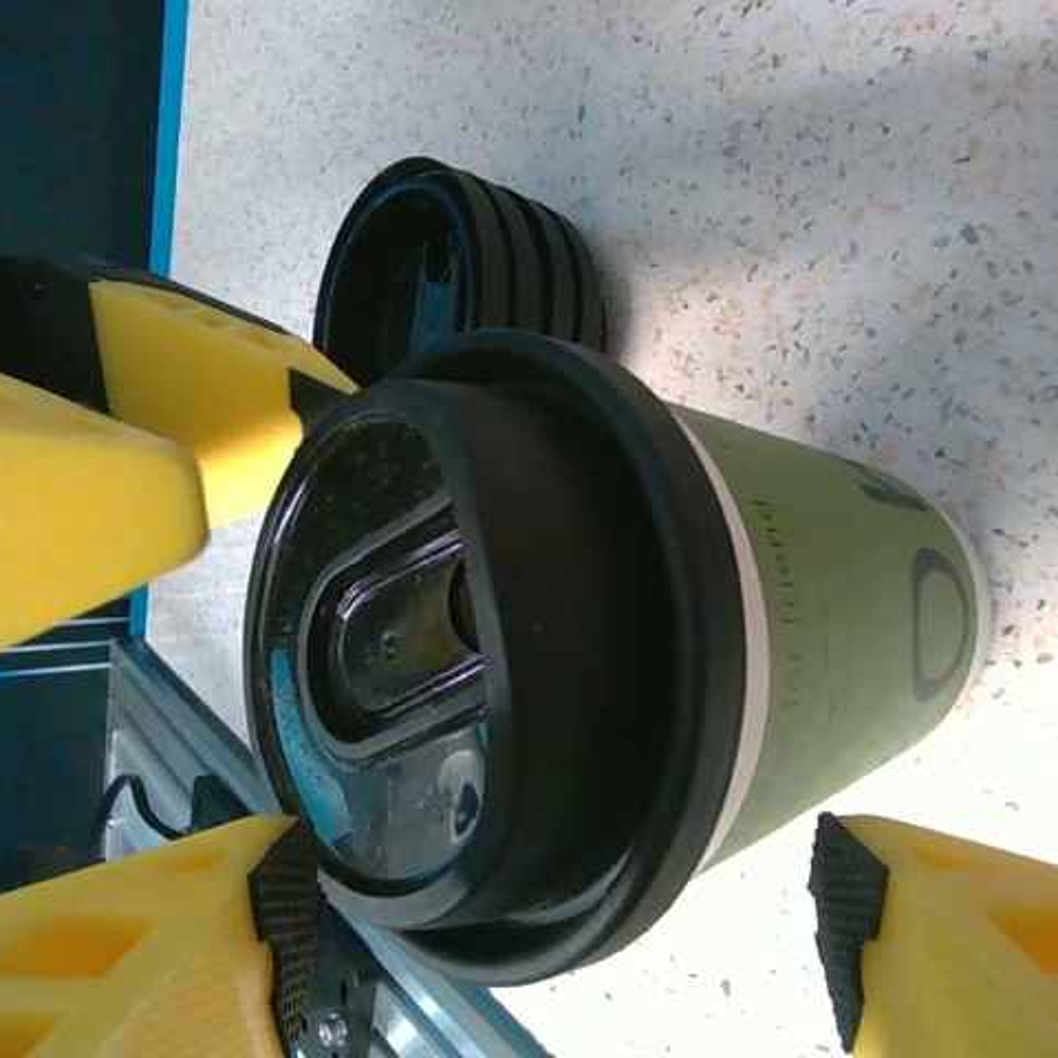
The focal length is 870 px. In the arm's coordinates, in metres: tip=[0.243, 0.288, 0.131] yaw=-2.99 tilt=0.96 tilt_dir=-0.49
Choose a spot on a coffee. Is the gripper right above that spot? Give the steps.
Coffee: at (569, 642)
Going straight down, the gripper lands at: (562, 858)
Error right in the image: about 0.004 m
Error up in the image: about 0.024 m
Image right, in the arm's axes = (cos(yaw), sin(yaw)) = (cos(-2.99), sin(-2.99)) = (-0.989, -0.151)
Image up, in the arm's axes = (-sin(yaw), cos(yaw)) = (0.151, -0.989)
Move = error right * image right + error up * image up = 0.004 * (-0.989, -0.151) + 0.024 * (0.151, -0.989) = (0.000, -0.024) m
Goal = tip + move = (0.243, 0.288) + (0.000, -0.024) = (0.243, 0.264) m
Distance to move = sqrt(0.000^2 + (-0.024)^2) = 0.024 m
Lined up (within 0.02 m)? 0.024 >= 0.02, so no
